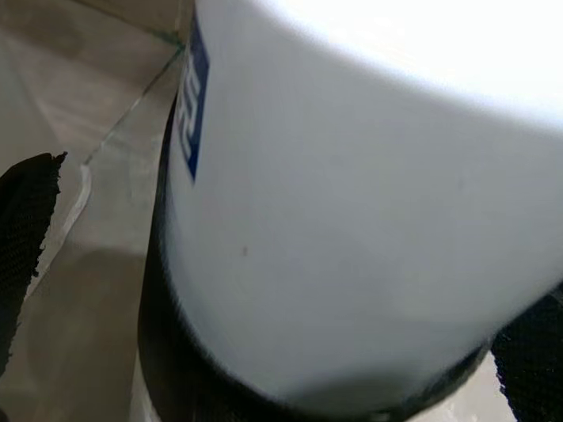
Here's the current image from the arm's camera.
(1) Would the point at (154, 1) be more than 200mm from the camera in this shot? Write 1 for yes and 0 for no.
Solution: 1
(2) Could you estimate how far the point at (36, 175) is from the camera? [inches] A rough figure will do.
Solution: Its depth is about 4in.
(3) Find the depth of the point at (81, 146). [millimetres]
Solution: Depth: 320mm.
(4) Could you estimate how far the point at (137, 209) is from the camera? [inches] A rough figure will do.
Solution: That's 12in.
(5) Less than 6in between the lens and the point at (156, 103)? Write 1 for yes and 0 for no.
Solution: 0
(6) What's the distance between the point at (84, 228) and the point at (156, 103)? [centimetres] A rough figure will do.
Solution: It comes to 12cm.
